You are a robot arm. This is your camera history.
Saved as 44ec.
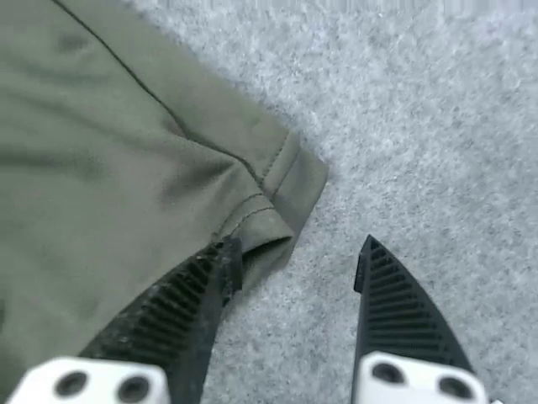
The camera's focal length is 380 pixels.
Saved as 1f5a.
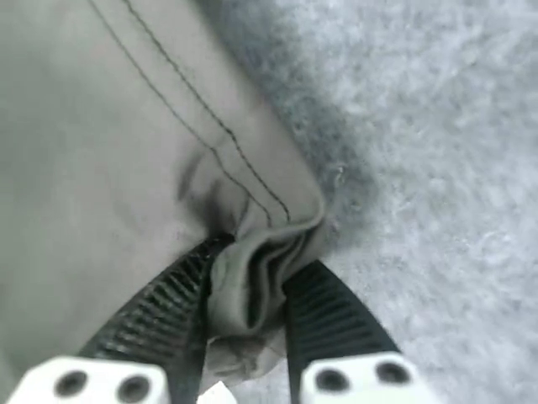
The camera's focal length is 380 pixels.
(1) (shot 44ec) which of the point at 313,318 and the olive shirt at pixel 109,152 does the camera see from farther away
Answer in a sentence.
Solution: The point at 313,318 is the more distant one.
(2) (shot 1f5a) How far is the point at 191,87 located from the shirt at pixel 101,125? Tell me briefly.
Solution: Looks like 31 millimetres.
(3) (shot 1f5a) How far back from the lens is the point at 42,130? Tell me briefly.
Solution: 117 millimetres from the camera.
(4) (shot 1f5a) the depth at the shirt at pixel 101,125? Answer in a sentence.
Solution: The camera is 114 millimetres from the shirt at pixel 101,125.
